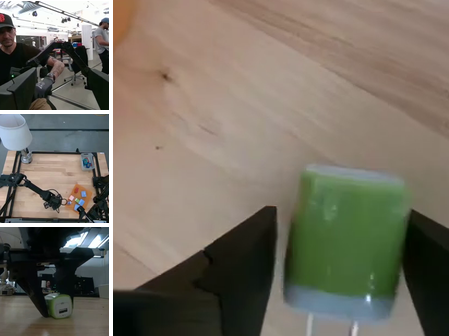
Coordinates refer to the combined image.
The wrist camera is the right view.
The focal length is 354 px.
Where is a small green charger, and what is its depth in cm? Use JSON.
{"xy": [345, 241], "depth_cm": 8.6}
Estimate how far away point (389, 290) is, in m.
0.088
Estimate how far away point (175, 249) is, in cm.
12.4
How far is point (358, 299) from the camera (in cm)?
8.6
